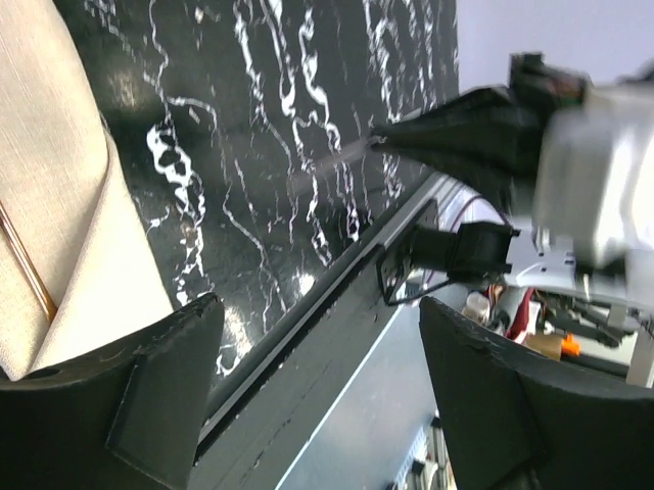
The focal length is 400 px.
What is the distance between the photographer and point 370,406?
0.58 meters

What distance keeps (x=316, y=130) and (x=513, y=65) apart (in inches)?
7.71

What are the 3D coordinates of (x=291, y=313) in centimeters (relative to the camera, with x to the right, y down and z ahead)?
(-3.7, 6.5, 40.0)

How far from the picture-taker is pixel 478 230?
0.52 m

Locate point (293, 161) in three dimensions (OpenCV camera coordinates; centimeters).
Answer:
(-3.2, -7.9, 36.4)

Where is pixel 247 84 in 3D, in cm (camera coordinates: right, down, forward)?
(-6.2, -12.7, 30.6)

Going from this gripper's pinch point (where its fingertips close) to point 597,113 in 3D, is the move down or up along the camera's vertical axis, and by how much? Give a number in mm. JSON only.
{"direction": "up", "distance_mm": 76}

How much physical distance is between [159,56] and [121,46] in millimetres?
25

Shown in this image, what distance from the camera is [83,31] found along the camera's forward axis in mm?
209

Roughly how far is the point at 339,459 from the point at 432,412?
0.39 meters

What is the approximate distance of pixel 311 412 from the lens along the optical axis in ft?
1.47

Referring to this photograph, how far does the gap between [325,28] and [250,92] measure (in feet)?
0.39

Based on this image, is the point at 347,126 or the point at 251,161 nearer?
the point at 251,161

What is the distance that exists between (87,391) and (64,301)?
168 millimetres

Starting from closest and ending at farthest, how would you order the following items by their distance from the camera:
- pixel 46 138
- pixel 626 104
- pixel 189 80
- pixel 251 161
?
pixel 626 104
pixel 46 138
pixel 189 80
pixel 251 161

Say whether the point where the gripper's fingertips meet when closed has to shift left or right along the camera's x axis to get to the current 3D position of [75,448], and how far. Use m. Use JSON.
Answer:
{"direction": "left", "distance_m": 0.037}

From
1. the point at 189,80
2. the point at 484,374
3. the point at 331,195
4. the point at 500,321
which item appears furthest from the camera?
the point at 500,321

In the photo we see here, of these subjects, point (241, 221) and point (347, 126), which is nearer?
point (241, 221)

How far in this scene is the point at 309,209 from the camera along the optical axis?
1.292 feet

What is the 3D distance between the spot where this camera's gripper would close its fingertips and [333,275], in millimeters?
308

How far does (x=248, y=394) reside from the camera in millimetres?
366

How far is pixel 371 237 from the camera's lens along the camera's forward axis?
512 millimetres

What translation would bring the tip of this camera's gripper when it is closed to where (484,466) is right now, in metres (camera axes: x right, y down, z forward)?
(0.036, 0.028, -0.063)

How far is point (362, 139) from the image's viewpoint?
45.5 cm

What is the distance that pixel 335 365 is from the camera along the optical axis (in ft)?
1.57

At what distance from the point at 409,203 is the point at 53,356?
0.48 meters

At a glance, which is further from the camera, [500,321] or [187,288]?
[500,321]
